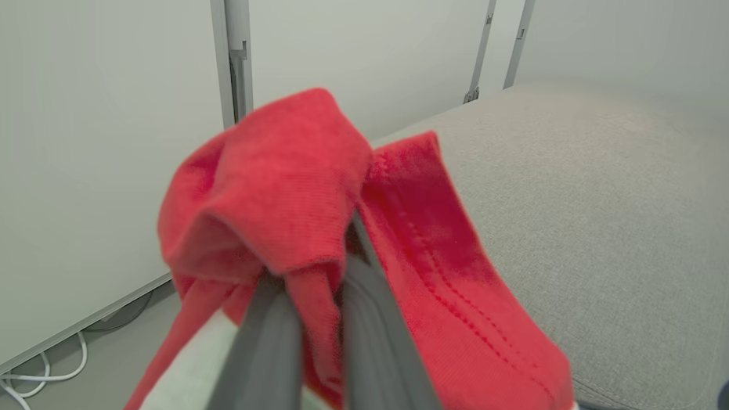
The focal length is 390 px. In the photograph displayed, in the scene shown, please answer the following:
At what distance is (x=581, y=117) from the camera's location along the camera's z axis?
2.676ft

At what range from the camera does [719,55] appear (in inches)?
39.76

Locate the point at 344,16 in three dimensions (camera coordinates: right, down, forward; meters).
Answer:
(-0.043, -0.427, 0.833)

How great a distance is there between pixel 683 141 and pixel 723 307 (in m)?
0.516

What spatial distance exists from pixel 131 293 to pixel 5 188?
1.005 feet

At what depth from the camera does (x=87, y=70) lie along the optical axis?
487mm

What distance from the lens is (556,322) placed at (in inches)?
14.92

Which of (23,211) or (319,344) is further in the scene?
(23,211)

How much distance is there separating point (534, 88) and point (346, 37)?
55.3cm

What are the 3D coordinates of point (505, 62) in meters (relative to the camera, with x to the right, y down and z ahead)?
(0.506, -0.512, 1.377)

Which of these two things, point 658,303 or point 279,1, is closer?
point 658,303

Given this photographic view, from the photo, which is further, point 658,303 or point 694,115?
point 694,115

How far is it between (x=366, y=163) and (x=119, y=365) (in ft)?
2.568

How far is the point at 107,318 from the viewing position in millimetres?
728

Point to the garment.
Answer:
(284, 178)

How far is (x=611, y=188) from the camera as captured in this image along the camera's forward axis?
22.38 inches

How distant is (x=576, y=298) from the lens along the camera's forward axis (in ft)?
1.296

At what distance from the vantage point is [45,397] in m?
0.592
